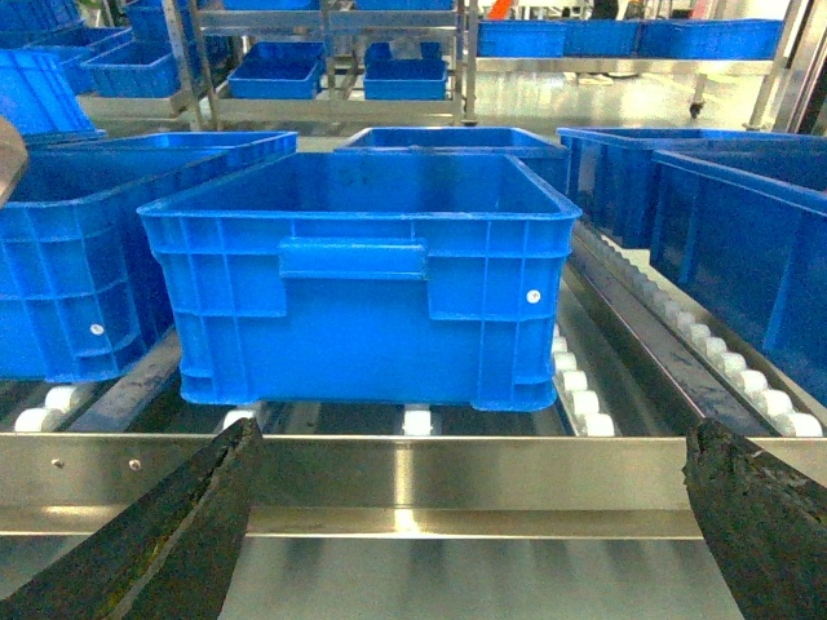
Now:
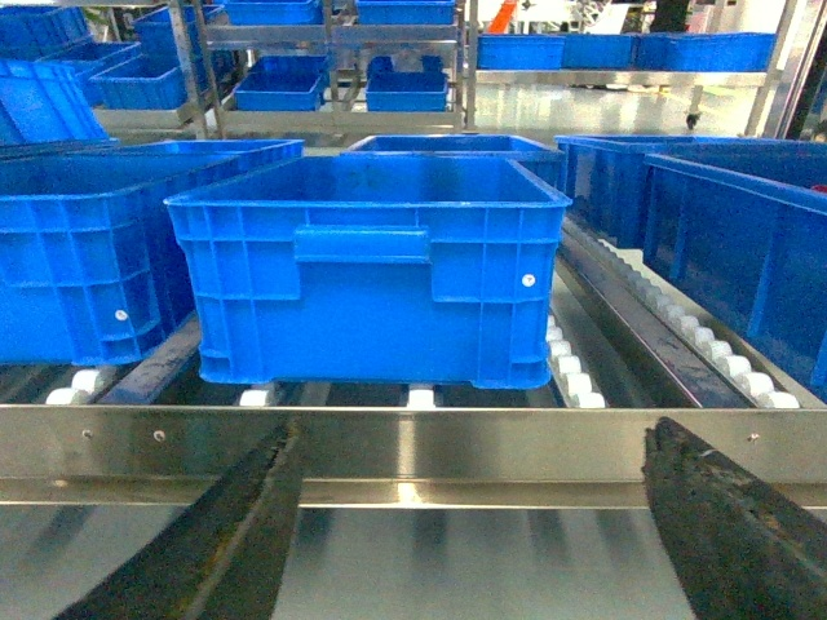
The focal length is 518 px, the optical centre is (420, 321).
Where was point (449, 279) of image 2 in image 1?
[447, 296]
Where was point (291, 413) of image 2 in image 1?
[276, 442]
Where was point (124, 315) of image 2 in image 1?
[100, 330]
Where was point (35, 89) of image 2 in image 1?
[16, 79]
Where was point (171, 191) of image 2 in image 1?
[150, 196]
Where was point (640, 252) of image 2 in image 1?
[646, 252]
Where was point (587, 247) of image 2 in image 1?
[591, 247]
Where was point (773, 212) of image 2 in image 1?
[794, 218]
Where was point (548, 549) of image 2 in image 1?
[550, 563]
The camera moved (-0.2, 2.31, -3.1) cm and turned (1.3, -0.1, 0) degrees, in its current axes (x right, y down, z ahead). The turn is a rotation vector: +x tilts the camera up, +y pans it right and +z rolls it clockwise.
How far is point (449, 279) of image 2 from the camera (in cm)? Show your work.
Same point in image 1: (447, 296)
Lens distortion: small
Corrected for the turn = (447, 296) rotated by (-1.3, 0.1, 0) degrees = (448, 308)
Disparity in y = 308 - 279 = 29 px
Pixels from centre = 308 - 321 = -13 px
Depth = (focal length · move down - pixels from centre · move ahead) / disparity = (518 · 2.31 - (-13) · (-3.1)) / 29 = (1196.58 - 40.3) / 29 = 1156.28 / 29 = 39.9 cm
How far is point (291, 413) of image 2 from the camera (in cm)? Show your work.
Same point in image 1: (276, 442)
Lens distortion: small
Corrected for the turn = (276, 442) rotated by (-1.3, 0.1, 0) degrees = (276, 454)
Disparity in y = 454 - 413 = 41 px
Pixels from centre = 454 - 321 = 133 px
Depth = (focal length · move down - pixels from centre · move ahead) / disparity = (518 · 2.31 - 133 · (-3.1)) / 41 = (1196.58 - (-412.3)) / 41 = 1608.88 / 41 = 39.2 cm
